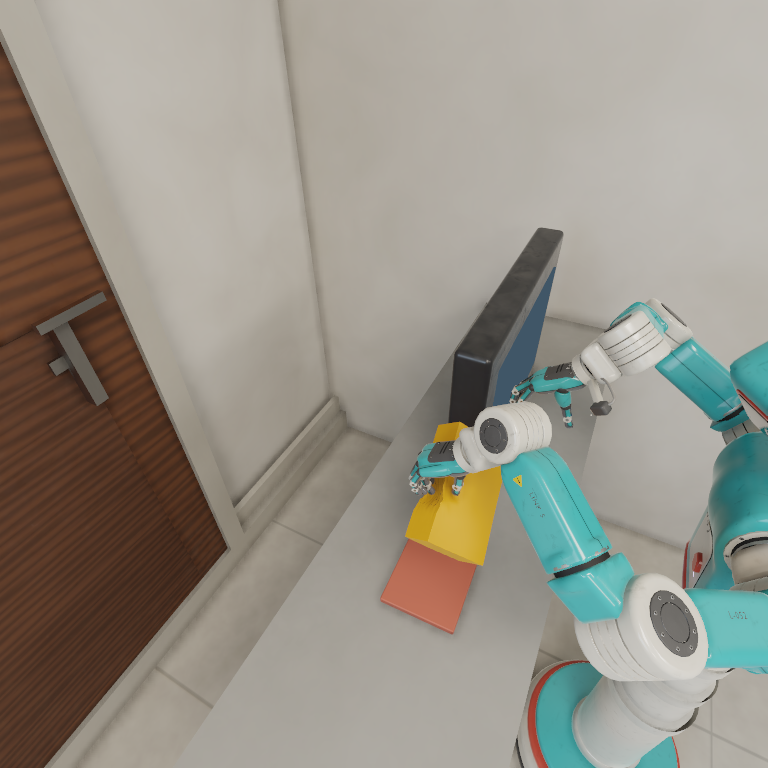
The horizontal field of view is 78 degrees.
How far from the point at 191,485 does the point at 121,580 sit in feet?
0.984

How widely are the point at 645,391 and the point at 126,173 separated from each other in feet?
4.980

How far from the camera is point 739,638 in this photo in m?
0.418

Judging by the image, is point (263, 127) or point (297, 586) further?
point (263, 127)

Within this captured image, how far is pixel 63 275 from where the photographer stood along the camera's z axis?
0.920m

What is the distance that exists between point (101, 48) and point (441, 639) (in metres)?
1.260

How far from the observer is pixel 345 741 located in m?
0.648

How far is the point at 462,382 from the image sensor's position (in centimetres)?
71.9

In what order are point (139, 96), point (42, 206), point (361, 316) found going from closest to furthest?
point (42, 206) < point (139, 96) < point (361, 316)

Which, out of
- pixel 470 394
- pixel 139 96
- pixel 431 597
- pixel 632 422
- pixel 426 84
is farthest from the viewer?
pixel 632 422

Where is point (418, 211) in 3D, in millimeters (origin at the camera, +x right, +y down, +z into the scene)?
(106, -532, 1448)

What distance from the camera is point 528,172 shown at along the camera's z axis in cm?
123.7

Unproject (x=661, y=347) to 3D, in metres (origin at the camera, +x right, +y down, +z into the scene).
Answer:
(0.313, -0.041, 0.529)

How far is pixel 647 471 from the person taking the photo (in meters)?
1.622

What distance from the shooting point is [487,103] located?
3.894 feet

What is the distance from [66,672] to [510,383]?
1316 mm

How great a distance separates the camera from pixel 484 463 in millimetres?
491

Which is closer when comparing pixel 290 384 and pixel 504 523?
pixel 504 523

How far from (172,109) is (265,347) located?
76.8 centimetres

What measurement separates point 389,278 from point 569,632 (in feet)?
4.359

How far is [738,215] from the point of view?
1.083m

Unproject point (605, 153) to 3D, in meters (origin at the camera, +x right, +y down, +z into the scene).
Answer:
(0.534, -0.556, 1.132)

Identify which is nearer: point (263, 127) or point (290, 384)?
point (263, 127)
